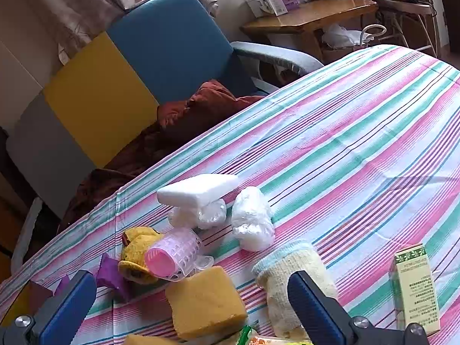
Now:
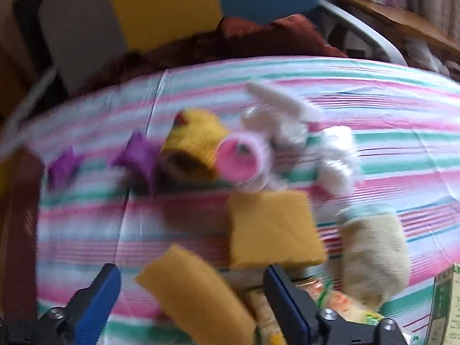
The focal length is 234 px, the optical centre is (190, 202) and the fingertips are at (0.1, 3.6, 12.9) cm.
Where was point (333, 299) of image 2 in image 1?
[251, 343]
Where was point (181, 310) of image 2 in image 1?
out of view
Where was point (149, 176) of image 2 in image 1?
[120, 287]
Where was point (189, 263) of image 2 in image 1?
[138, 344]
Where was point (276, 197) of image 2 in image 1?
[196, 278]
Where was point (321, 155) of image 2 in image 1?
[233, 224]
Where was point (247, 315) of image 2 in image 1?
out of view
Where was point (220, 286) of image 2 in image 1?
out of view
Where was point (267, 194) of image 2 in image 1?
[191, 277]
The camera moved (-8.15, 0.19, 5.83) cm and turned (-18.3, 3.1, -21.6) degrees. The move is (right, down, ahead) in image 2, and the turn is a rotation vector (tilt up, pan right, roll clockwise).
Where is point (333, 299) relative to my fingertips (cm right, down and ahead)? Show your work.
In image 1: (251, 343)
Lens distortion: too large to triangulate
Depth by eye ~ 11.2 cm
Right of the camera ~ 8.5 cm
Down from the camera ~ 5.8 cm
Offset = (right, down, depth) - fingertips = (8.5, 5.8, 11.2) - (0.1, 3.6, 12.9) = (8.4, 2.2, -1.7) cm
Would closing now pinch that exact spot? no
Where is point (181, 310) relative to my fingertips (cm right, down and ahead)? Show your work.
In image 1: out of view, so can't triangulate
Depth by eye ~ 11.6 cm
Right of the camera ~ -0.5 cm
Down from the camera ~ 5.8 cm
Offset = (right, down, depth) - fingertips = (-0.5, 5.8, 11.6) - (0.1, 3.6, 12.9) = (-0.6, 2.2, -1.3) cm
Would closing now pinch that exact spot? maybe
